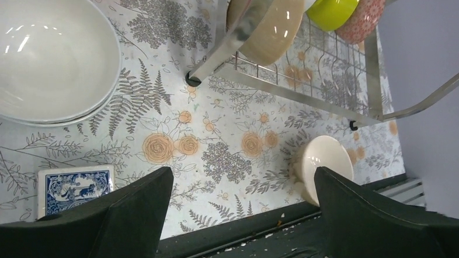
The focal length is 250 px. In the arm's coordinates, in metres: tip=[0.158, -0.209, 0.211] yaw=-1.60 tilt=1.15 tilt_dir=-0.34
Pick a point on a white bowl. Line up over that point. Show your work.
White bowl: pixel (61, 49)
Where the gripper would land: (156, 177)
Gap right in the picture ≈ -0.111 m
Gap up in the picture ≈ 0.121 m
Picture right, in the arm's axes = (cos(yaw), sin(yaw)) = (cos(-1.60), sin(-1.60)) = (-0.029, -1.000)
Picture up, in the arm's axes = (-sin(yaw), cos(yaw)) = (1.000, -0.029)
Move = gap right × picture right + gap up × picture up = -0.111 × (-0.029, -1.000) + 0.121 × (1.000, -0.029) = (0.124, 0.107) m
New position = tip + move = (0.158, -0.209) + (0.124, 0.107) = (0.282, -0.102) m
Distance to move = √(0.124² + 0.107²) = 0.164 m
Lined up already (within 0.02 m)? 0.164 ≥ 0.02, so no
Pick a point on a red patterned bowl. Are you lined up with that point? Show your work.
Red patterned bowl: pixel (358, 27)
Where the gripper would land: (156, 177)
Gap right in the picture ≈ 0.302 m
Gap up in the picture ≈ 0.267 m
Picture right, in the arm's axes = (cos(yaw), sin(yaw)) = (cos(-1.60), sin(-1.60)) = (-0.029, -1.000)
Picture up, in the arm's axes = (-sin(yaw), cos(yaw)) = (1.000, -0.029)
Move = gap right × picture right + gap up × picture up = 0.302 × (-0.029, -1.000) + 0.267 × (1.000, -0.029) = (0.258, -0.310) m
New position = tip + move = (0.158, -0.209) + (0.258, -0.310) = (0.416, -0.519) m
Distance to move = √(0.258² + (-0.310)²) = 0.403 m
Lined up (within 0.02 m)? 0.403 ≥ 0.02, so no
